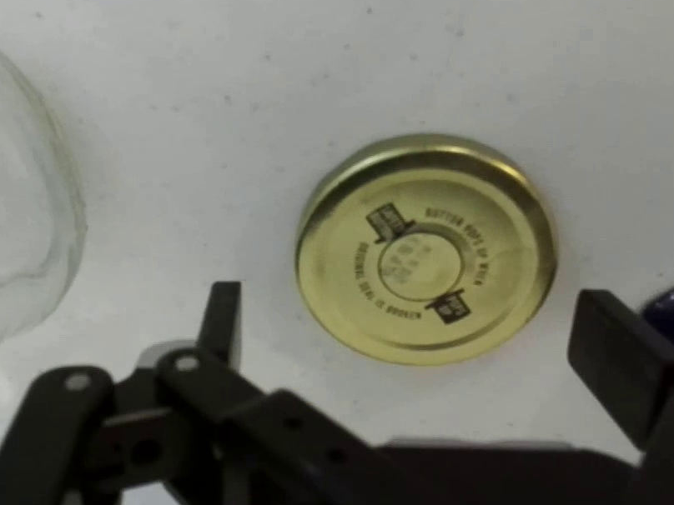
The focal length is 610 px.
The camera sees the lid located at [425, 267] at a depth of 159 mm.
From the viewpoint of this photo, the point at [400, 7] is 135 mm away.
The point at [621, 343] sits 143 mm from the camera.
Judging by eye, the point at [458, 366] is 189 mm from the camera.
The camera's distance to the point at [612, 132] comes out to 148 mm.
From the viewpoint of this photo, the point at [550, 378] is 189 mm away.
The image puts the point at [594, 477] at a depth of 93 mm.
